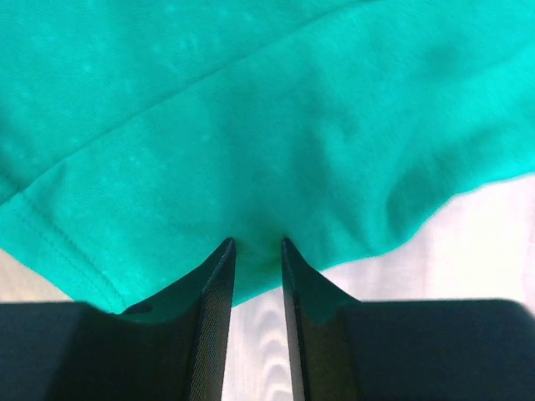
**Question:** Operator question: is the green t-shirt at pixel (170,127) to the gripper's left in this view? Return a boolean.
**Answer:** True

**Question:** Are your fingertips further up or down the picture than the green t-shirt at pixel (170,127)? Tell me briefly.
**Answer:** The fingertips are further down in the picture.

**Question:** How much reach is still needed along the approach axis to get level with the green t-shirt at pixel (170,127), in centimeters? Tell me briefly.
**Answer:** 2.4 cm in the pointing direction.

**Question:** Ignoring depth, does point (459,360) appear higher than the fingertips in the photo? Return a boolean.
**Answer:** False.

